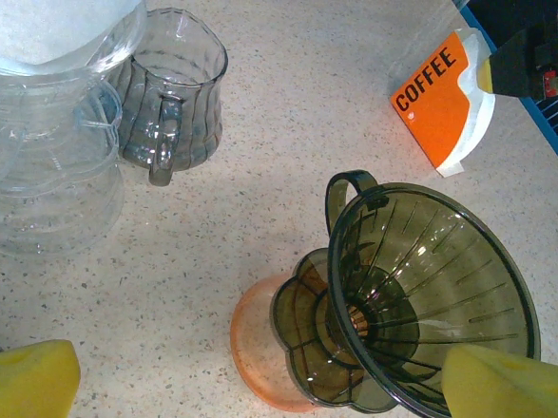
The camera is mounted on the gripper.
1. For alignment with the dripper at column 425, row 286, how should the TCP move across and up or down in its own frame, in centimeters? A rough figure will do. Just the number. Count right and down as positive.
9, 5
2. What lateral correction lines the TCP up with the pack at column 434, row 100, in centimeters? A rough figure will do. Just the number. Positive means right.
21
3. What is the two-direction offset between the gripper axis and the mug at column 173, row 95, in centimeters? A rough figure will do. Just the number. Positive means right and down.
-6, -4
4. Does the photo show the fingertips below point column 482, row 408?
No
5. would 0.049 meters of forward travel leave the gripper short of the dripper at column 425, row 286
Yes
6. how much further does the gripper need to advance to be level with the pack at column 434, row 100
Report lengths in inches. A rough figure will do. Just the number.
16
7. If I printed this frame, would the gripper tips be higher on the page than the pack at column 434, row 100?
No
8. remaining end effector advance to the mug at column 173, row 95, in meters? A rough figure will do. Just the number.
0.20
